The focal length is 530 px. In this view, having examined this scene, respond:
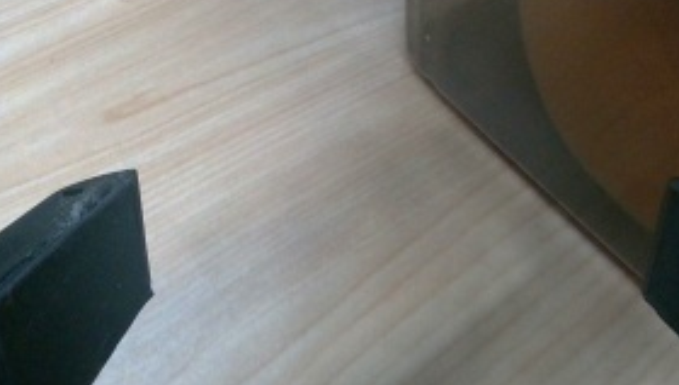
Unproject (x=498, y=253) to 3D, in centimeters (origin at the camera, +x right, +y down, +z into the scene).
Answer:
(4.9, 1.8, 16.1)

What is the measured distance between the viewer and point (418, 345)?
147 mm

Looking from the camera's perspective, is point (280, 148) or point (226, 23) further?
point (226, 23)

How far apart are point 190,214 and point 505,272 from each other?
0.099 meters

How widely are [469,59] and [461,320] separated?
0.258 feet

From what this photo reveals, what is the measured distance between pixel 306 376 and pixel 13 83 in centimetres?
15.4

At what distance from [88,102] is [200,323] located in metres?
0.095

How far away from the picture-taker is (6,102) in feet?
0.626

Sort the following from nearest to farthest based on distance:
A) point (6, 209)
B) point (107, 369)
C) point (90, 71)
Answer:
point (107, 369) < point (6, 209) < point (90, 71)

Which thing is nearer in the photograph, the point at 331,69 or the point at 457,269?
the point at 457,269

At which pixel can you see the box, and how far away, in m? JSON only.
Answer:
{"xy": [607, 69], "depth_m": 0.120}

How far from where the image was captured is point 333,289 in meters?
0.155

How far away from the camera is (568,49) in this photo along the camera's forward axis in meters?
0.127

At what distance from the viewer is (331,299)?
0.154m

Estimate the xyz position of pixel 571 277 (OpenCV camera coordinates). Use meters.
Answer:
(0.069, 0.025, 0.157)

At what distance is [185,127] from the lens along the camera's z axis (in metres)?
0.185

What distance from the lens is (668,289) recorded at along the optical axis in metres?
0.084

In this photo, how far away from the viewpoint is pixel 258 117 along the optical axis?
187 mm
